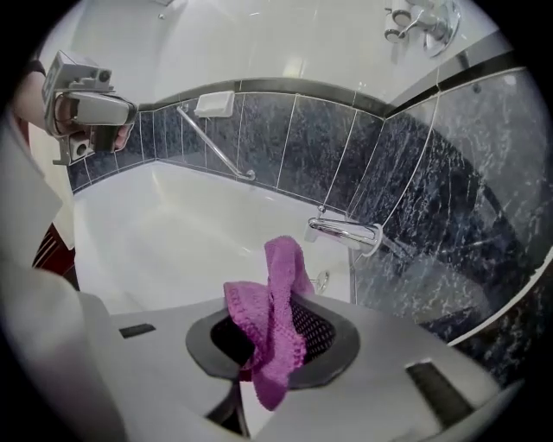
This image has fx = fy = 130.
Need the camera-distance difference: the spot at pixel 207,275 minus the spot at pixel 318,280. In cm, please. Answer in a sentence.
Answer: It's 19.5 centimeters deeper.
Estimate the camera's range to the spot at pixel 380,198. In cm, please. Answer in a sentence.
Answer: Its depth is about 26.8 centimeters.
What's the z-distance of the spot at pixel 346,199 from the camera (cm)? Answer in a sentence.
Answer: That's 51.8 centimeters.
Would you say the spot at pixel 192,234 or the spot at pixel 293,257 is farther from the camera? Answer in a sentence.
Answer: The more distant is the spot at pixel 192,234.
